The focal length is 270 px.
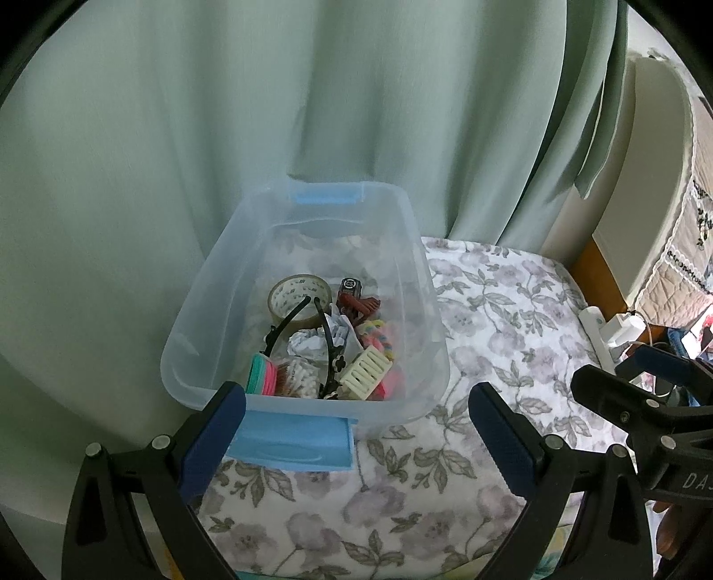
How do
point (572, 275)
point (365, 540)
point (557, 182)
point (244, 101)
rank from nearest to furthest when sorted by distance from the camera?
1. point (365, 540)
2. point (244, 101)
3. point (557, 182)
4. point (572, 275)

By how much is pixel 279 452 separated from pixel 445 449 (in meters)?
0.205

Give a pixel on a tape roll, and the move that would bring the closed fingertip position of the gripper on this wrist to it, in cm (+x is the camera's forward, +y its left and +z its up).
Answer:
(289, 297), offset (24.1, 9.0, 4.8)

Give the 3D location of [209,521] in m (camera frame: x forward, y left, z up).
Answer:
(0.206, 0.166, -0.245)

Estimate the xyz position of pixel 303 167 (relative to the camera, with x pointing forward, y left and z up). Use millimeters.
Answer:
(420, 88, 239)

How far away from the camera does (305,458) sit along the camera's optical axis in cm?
15.9

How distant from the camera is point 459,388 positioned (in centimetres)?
32.7

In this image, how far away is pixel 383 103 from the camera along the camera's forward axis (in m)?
0.295

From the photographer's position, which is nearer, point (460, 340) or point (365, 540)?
point (365, 540)

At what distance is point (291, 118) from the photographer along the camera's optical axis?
329mm

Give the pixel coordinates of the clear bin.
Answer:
(419, 312)

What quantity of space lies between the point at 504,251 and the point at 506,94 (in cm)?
32.6

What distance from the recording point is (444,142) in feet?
1.204

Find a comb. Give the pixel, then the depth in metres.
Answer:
[368, 373], 0.261 metres

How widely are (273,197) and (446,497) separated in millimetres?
429

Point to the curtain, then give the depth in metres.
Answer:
[312, 111], 0.333 metres

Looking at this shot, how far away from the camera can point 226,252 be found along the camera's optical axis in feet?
0.879

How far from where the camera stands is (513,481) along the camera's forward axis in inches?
2.53

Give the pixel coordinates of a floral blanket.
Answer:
[490,321]

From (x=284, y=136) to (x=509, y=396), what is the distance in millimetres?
490

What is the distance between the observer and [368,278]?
1.489 ft

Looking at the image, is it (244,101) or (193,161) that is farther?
(193,161)
